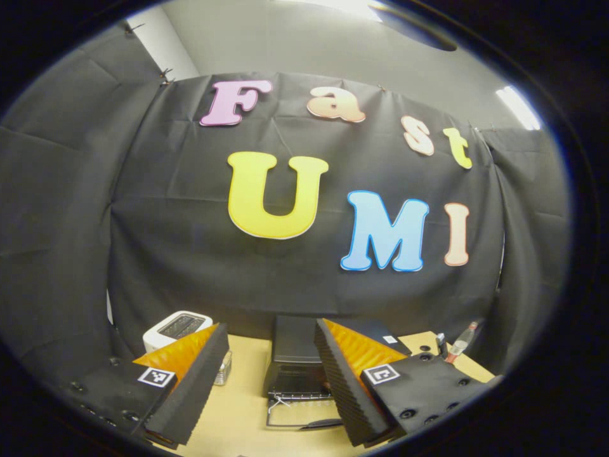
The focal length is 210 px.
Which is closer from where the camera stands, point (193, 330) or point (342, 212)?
point (193, 330)

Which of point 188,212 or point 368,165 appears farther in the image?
point 368,165

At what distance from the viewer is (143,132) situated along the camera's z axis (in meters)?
0.597

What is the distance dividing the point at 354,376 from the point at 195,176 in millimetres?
765

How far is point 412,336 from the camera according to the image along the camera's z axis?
0.724 m

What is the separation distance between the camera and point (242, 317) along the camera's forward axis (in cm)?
66.7

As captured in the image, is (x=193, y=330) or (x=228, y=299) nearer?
(x=193, y=330)

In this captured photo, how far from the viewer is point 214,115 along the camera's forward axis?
69.7 centimetres

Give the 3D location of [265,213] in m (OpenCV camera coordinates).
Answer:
(-0.129, -0.057, 0.666)

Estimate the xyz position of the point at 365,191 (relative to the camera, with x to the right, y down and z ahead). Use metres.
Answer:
(0.230, -0.155, 0.724)

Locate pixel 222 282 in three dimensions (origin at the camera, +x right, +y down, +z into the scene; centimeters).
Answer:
(-28.3, 21.8, 64.6)

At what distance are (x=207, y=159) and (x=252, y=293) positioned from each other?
586 mm

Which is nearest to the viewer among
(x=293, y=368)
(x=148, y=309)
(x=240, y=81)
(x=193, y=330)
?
(x=293, y=368)

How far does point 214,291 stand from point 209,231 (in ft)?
0.807

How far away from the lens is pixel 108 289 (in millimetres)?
557

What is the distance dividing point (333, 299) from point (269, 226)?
1.247ft

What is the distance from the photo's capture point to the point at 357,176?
0.730m

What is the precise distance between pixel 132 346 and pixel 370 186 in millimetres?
1405

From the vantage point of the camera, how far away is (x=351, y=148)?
737 mm

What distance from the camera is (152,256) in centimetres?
60.4

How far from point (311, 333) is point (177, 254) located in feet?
1.789

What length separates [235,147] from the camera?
2.238 ft

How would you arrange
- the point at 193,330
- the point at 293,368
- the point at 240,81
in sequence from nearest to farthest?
the point at 293,368 < the point at 193,330 < the point at 240,81
